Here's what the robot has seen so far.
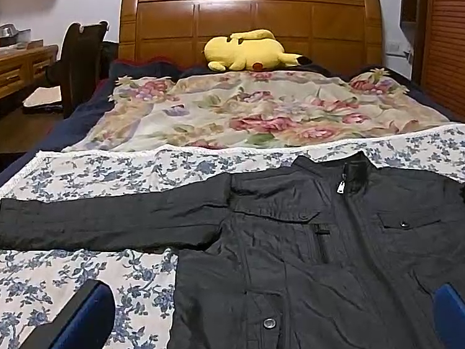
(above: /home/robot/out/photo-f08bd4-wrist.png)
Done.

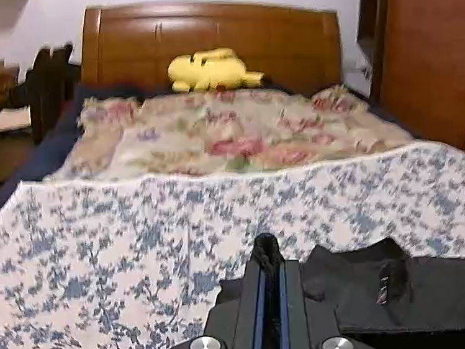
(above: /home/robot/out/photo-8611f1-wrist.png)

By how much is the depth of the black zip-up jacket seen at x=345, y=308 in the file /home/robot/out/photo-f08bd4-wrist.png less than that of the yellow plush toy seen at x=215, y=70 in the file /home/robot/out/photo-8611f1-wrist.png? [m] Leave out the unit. 1.350
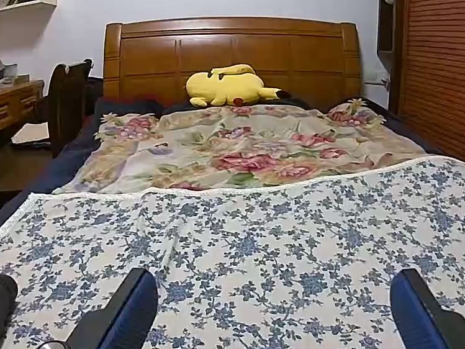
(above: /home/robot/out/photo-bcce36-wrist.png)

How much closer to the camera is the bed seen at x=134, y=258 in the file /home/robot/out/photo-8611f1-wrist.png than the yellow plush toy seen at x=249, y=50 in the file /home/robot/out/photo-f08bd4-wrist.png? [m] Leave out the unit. 1.131
